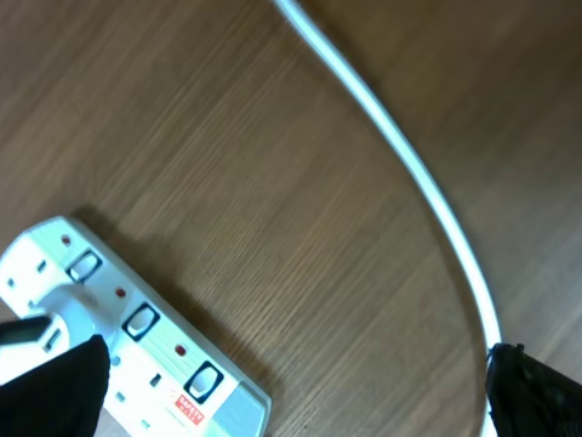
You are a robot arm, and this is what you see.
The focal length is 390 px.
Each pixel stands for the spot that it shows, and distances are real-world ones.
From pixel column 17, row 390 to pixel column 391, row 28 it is twenty-seven centimetres.
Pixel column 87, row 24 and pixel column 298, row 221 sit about twenty-three centimetres from each other.
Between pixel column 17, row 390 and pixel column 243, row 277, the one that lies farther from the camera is pixel column 243, row 277.
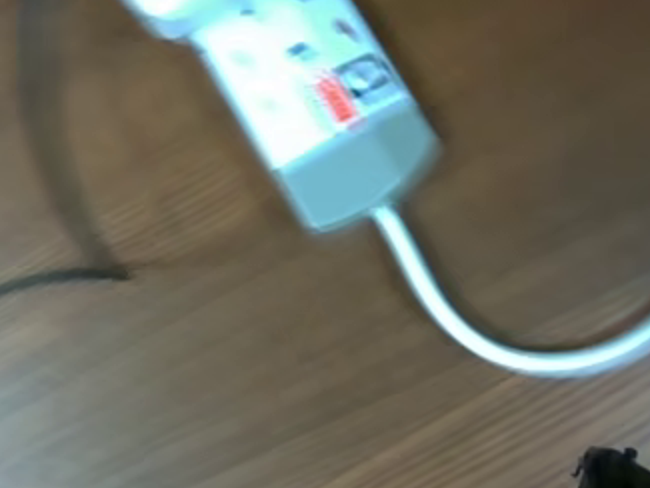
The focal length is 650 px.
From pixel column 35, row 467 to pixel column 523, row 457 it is twenty-one centimetres.
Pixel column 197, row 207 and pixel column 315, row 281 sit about six centimetres from each other.
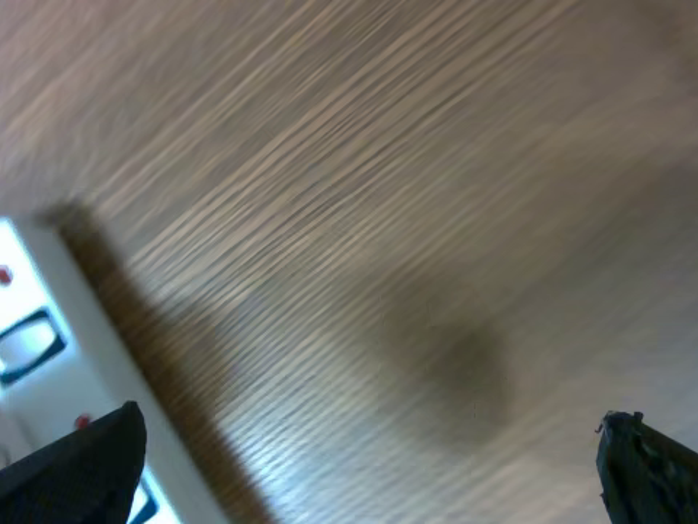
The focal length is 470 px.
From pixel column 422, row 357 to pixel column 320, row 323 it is three centimetres.
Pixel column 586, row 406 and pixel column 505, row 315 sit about three centimetres from each other.
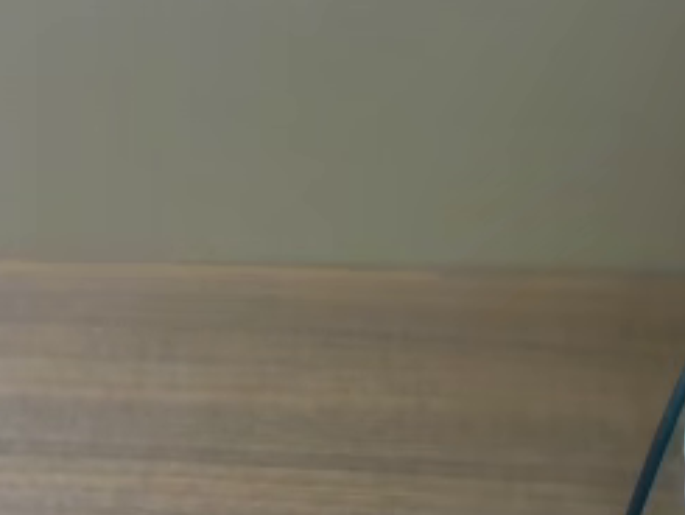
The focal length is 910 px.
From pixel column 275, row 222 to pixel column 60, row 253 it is sixteen centimetres.
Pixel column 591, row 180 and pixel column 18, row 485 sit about forty centimetres from each other.
